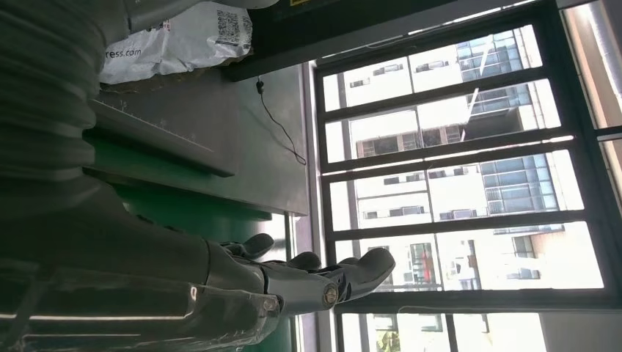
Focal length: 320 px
(1) Please report the distance between the lens and the spot at pixel (148,138). Measure in centimeters. Roughly is fine. Leave out the unit.
Solution: 30
(2) The spot at pixel (174,120) and the spot at pixel (148,138): distance? Measure in centimeters. Roughly is fine. Leave out the unit.
Solution: 4
(3) Which one's further back, the spot at pixel (172,105) or the spot at pixel (256,45)?
Solution: spot at pixel (256,45)
(4) Where along the depth axis is the spot at pixel (174,120), counting from the camera? Measure in centimeters. Roughly is fine. Leave out the unit.
Solution: 33
(5) What's the camera depth reading for the spot at pixel (326,33)? Measure in centimeters. Roughly is fine. Leave out the unit.
Solution: 39
